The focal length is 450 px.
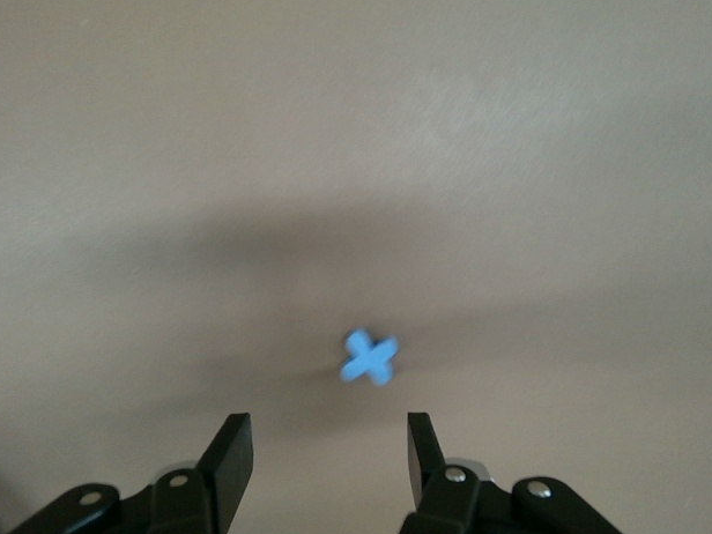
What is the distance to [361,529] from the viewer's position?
0.798 ft

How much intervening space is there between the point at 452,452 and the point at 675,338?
4.90 inches

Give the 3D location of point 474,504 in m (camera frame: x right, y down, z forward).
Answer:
(0.027, 0.054, 0.101)

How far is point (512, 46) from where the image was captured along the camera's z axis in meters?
0.197

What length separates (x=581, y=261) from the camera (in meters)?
0.212

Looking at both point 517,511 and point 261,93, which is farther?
point 261,93

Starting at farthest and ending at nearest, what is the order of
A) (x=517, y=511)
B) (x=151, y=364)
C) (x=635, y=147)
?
(x=151, y=364) > (x=635, y=147) > (x=517, y=511)

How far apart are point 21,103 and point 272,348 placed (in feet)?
0.546

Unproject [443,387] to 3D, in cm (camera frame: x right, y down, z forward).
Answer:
(4.4, 6.1, 22.7)

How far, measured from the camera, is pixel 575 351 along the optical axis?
220 mm

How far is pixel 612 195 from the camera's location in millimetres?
206

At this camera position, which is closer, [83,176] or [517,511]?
[517,511]

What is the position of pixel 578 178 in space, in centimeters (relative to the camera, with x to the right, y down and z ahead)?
(10.3, -4.1, 20.6)

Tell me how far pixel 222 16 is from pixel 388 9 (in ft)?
0.244

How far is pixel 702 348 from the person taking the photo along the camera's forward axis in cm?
21.7

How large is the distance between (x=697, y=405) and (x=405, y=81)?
21.6 centimetres

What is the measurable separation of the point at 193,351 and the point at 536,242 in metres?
0.179

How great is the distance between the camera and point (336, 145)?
0.682ft

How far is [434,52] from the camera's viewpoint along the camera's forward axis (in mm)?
199

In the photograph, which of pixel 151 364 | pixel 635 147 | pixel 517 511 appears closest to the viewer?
pixel 517 511

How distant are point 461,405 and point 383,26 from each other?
185 millimetres

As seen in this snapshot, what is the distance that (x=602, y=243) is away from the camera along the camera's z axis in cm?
21.0

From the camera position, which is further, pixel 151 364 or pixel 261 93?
pixel 151 364
